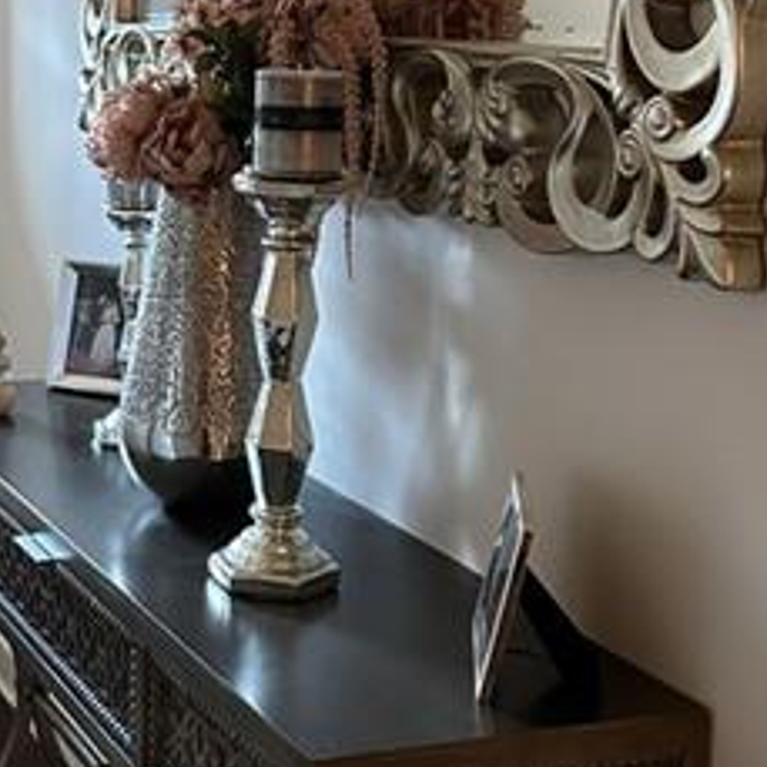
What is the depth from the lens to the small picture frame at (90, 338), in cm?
264.0
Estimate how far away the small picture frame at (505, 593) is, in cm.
155.3
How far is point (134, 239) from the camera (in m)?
2.386
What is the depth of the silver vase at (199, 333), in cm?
209.0
